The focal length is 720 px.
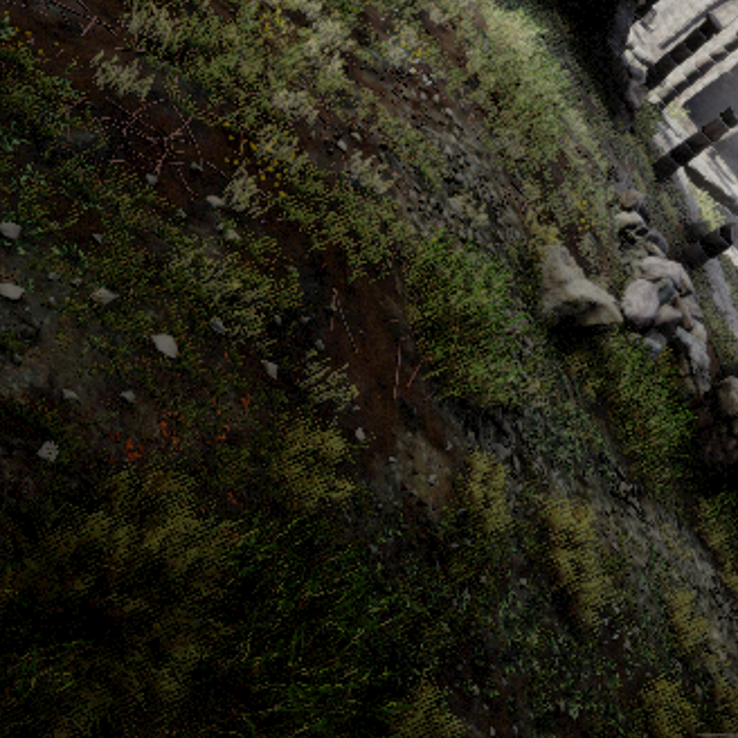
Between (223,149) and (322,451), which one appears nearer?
(322,451)

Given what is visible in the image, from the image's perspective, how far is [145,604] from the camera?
3573 mm

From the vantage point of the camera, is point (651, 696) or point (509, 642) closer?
point (509, 642)

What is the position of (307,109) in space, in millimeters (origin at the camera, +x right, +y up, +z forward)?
(-533, 2268, 6091)

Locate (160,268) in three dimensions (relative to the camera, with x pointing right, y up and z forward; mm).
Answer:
(-1215, 604, 4252)

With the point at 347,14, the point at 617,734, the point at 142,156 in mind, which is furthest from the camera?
the point at 347,14

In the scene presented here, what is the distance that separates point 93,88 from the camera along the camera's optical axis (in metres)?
4.77

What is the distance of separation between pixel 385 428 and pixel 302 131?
2671mm

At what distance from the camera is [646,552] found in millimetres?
8842

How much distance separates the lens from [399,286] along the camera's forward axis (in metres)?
6.21

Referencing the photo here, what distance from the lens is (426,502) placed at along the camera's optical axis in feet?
18.4

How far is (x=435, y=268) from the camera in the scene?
22.0ft

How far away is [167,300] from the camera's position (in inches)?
167

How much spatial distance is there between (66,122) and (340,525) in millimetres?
3088

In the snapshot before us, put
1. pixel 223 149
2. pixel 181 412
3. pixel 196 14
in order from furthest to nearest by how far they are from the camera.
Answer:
pixel 196 14 > pixel 223 149 > pixel 181 412

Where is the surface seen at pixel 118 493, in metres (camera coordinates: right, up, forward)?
(-1.21, -0.59, 3.63)

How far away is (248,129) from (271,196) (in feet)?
2.16

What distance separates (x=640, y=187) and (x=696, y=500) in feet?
26.1

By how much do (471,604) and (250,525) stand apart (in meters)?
2.30

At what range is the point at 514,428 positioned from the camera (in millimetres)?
7396

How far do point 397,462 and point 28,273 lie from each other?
2.92 meters

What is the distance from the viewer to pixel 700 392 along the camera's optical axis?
12189mm

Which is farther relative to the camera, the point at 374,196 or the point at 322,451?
the point at 374,196
